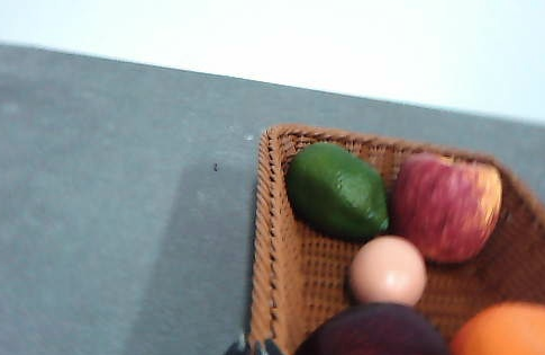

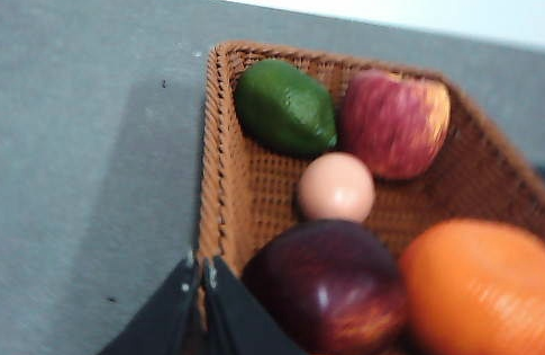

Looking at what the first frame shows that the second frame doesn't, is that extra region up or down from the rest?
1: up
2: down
1
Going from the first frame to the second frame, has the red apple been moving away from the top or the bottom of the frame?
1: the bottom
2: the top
1
